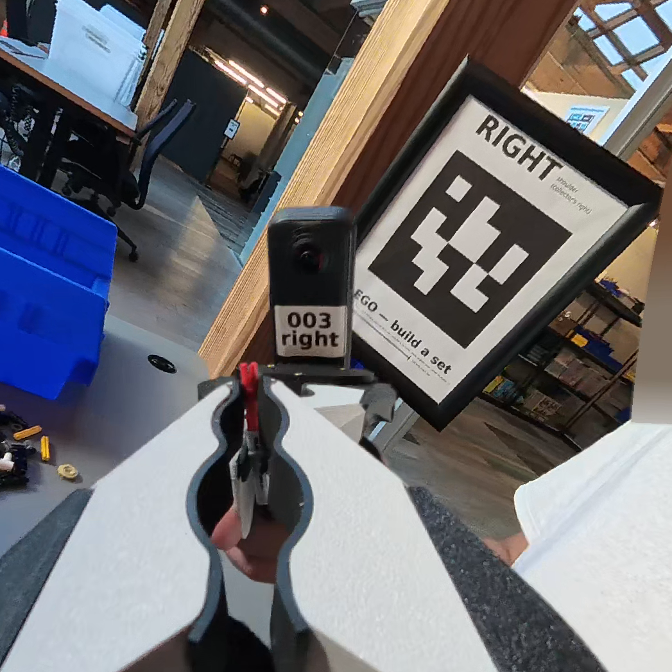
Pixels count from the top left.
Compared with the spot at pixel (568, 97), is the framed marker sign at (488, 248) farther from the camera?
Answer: no
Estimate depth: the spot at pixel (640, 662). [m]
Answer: I'd say 0.238m.
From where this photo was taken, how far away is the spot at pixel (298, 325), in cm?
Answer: I'd say 29.2cm.
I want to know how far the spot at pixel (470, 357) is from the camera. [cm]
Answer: I'd estimate 63.2cm.
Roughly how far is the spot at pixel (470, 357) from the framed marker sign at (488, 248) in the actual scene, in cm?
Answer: Roughly 11.8cm in a straight line.
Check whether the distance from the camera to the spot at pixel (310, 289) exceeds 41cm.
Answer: no
